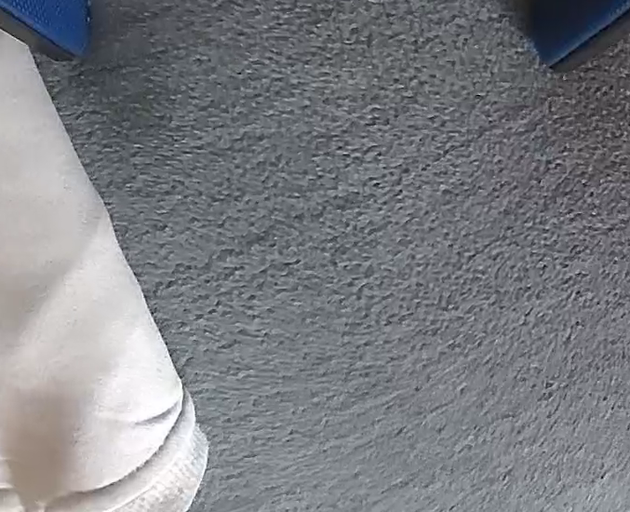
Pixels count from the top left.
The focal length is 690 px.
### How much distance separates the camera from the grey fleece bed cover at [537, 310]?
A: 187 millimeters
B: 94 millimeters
A: 187 millimeters

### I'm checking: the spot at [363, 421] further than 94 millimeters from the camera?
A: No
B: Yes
B: Yes

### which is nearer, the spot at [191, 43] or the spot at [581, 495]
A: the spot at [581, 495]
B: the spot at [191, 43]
B: the spot at [191, 43]

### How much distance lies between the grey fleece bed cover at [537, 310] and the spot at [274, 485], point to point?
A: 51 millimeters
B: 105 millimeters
B: 105 millimeters

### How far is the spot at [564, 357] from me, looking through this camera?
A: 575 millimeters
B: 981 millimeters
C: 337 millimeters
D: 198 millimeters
D: 198 millimeters

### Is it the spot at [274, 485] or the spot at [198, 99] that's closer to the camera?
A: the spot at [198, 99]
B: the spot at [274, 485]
A: the spot at [198, 99]

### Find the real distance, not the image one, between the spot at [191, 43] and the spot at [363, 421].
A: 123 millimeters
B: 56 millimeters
A: 123 millimeters

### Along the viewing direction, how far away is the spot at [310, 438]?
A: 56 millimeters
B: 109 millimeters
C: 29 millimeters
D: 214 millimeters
D: 214 millimeters

